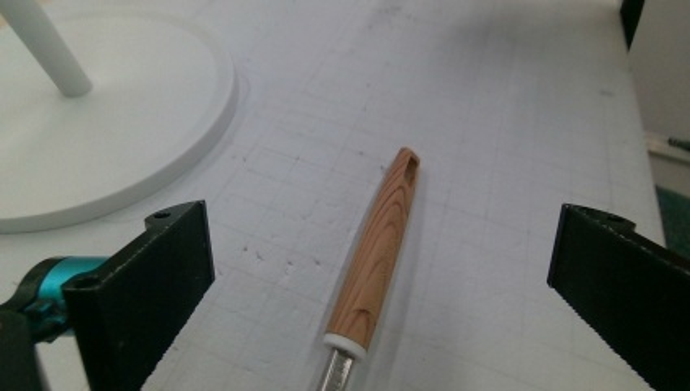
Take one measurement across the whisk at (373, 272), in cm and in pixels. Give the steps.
Actual size ≈ 2.0 cm
Endpoints: (350, 265), (390, 278)
Size in the image = √((390 − 350)² + (278 − 265)²) = 42 px
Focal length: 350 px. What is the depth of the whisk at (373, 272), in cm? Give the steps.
Depth = focal length × actual size / size in the image = 350 × 2.0 / 42 = 16.7 cm
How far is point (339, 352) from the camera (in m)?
0.144
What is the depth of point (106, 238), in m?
0.185
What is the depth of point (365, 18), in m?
0.324
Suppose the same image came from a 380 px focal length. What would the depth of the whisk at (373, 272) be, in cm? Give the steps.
Depth = focal length × actual size / size in the image = 380 × 2.0 / 42 = 18.1 cm
